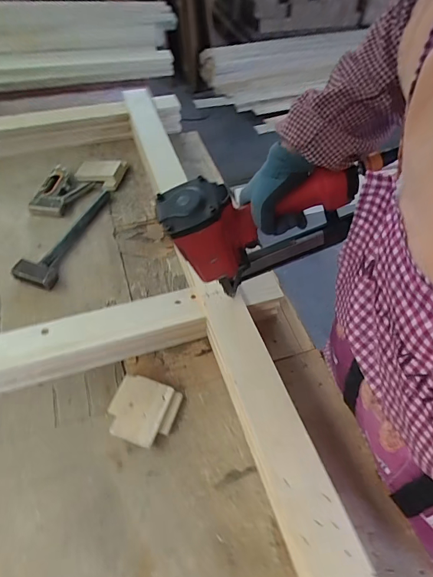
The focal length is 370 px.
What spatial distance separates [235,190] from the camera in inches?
71.18

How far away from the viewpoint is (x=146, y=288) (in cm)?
77.0

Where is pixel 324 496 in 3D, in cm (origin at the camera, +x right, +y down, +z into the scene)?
(13.6, 26.3, 46.9)

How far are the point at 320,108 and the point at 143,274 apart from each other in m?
0.486

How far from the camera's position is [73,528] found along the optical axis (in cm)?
51.4

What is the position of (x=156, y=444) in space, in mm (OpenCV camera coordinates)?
(-94, 245, 583)

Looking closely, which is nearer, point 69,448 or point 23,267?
point 69,448

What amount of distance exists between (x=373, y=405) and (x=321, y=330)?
1211 millimetres

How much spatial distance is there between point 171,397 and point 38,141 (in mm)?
833

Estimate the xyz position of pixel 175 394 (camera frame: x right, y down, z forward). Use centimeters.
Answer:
(-6.8, 17.7, 61.6)

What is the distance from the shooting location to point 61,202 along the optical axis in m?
0.862

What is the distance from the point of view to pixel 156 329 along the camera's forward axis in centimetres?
63.5

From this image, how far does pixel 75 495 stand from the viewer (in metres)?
0.539

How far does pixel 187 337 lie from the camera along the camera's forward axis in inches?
26.96

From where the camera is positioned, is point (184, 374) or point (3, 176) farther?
point (3, 176)

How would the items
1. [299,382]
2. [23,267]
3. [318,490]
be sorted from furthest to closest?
[23,267], [299,382], [318,490]

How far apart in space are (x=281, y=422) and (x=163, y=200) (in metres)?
0.348

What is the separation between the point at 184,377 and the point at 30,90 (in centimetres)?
122.9

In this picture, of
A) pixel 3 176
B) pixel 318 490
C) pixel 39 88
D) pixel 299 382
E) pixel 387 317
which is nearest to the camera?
pixel 387 317

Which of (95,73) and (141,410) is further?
(95,73)

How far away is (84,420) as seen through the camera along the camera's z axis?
0.604 metres

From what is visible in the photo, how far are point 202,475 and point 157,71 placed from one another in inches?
53.52

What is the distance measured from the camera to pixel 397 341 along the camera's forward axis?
0.296 m
